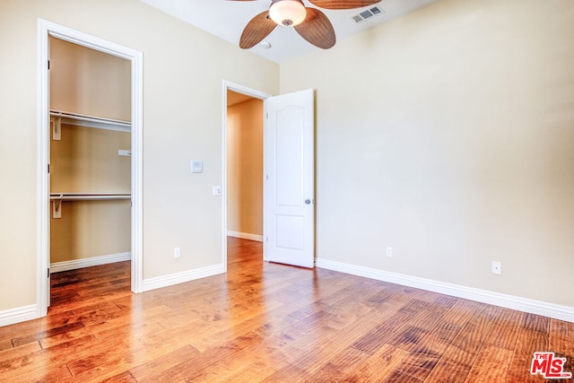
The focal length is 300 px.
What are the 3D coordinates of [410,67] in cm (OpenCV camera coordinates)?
(136, -136, 330)

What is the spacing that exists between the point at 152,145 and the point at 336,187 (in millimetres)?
2261

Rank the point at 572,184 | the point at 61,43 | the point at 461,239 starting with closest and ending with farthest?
1. the point at 572,184
2. the point at 461,239
3. the point at 61,43

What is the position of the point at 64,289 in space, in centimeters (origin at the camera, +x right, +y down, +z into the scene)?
(-235, 103, 316)

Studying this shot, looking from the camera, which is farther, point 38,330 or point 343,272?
point 343,272

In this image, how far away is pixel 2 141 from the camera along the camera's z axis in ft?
7.63

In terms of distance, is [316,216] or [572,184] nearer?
[572,184]

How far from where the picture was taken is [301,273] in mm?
3812

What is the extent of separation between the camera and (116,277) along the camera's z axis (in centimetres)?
360

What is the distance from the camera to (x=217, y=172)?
376cm

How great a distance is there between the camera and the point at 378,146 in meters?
3.55

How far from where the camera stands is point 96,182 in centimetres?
415

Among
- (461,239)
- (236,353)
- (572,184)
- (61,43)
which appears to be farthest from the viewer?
(61,43)

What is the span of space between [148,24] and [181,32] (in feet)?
1.22

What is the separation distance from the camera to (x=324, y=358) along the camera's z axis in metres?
1.89

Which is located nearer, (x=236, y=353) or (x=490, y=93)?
(x=236, y=353)

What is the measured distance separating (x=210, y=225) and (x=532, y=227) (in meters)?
3.27

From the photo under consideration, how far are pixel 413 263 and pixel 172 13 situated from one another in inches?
150

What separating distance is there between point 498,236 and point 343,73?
8.34 ft

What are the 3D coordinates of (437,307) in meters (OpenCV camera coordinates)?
(1.37, 1.06, 2.74)

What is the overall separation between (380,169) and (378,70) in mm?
1173

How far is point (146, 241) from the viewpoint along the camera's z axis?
10.4 feet

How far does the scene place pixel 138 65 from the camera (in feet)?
10.1
